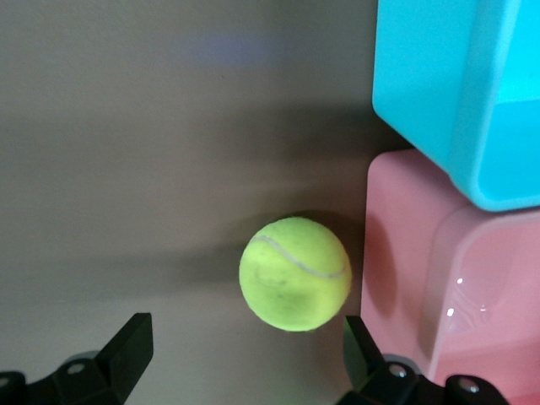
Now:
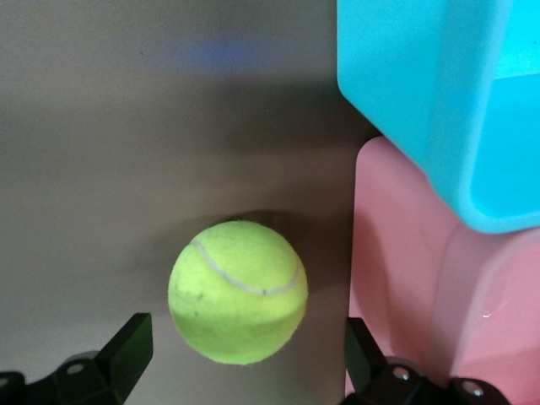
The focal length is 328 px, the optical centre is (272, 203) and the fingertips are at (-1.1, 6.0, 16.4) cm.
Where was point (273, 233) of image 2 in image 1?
[326, 229]
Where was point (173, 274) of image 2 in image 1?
[248, 265]
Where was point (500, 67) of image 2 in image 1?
[504, 94]
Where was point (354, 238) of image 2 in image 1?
[366, 239]
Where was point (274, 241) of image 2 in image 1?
[329, 236]
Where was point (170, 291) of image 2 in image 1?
[249, 279]
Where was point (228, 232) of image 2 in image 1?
[294, 229]
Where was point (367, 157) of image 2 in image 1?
[378, 167]
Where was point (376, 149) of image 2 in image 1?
[386, 160]
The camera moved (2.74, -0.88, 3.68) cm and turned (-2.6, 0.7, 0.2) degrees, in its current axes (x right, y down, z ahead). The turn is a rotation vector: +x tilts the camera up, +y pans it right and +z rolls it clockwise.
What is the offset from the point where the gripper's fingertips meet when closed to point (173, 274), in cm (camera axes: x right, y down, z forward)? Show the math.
Same point in image 1: (248, 265)
Lens distortion: small
With the camera's turn undone = (248, 265) rotated by (2.6, -0.7, -0.2) degrees = (244, 250)
Disparity in x = 244 − 173 = 71 px
Pixels from centre = 244 − 272 = -28 px
Depth = (focal length × move right − pixels from centre × move ahead) ÷ disparity = (328 × 2.74 − (-28) × 3.68) ÷ 71 = (898.72 − (-103.04)) ÷ 71 = 1001.76 ÷ 71 = 14.1 cm
Right of the camera = (x − centre x) × depth ÷ focal length = (173 − 272) × 14.1 ÷ 328 = -4.3 cm
Down from the camera = (y − centre y) × depth ÷ focal length = (274 − 203) × 14.1 ÷ 328 = 3.1 cm
Offset = (right, down, depth) − fingertips = (-4.3, 3.1, 14.1) − (-1.1, 6.0, 16.4) = (-3.2, -2.9, -2.3) cm
Between the fingers? no
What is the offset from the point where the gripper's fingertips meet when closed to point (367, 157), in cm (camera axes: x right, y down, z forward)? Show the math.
Same point in image 1: (378, 167)
Lens distortion: small
With the camera's turn undone = (378, 167) rotated by (2.6, -0.7, -0.2) degrees = (374, 152)
Disparity in x = 374 − 367 = 7 px, too small to triangulate
Estimated depth ≈ 15.3 cm
Right of the camera = (x − centre x) × depth ÷ focal length = (367 − 272) × 15.3 ÷ 328 = 4.4 cm
Down from the camera = (y − centre y) × depth ÷ focal length = (157 − 203) × 15.3 ÷ 328 = -2.1 cm
Offset = (right, down, depth) − fingertips = (4.4, -2.1, 15.3) − (-1.1, 6.0, 16.4) = (5.5, -8.1, -1.1) cm
Between the fingers? no
